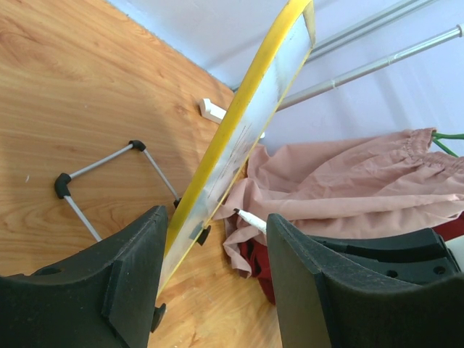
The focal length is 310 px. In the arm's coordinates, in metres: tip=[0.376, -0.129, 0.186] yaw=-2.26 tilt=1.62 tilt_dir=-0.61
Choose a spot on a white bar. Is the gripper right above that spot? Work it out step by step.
White bar: at (67, 197)
Where the gripper would land: (11, 298)
Gap right in the image ~ 0.004 m
Gap up in the image ~ 0.096 m
Image right, in the arm's axes = (cos(yaw), sin(yaw)) = (cos(-2.26), sin(-2.26)) = (-0.636, -0.772)
Image up, in the arm's axes = (-sin(yaw), cos(yaw)) = (0.772, -0.636)
Move = gap right * image right + gap up * image up = 0.004 * (-0.636, -0.772) + 0.096 * (0.772, -0.636) = (0.072, -0.064) m
New position = tip + move = (0.376, -0.129) + (0.072, -0.064) = (0.448, -0.193) m
Distance to move = sqrt(0.072**2 + (-0.064)**2) = 0.096 m
Lined up (within 0.02 m)? 0.096 >= 0.02, so no
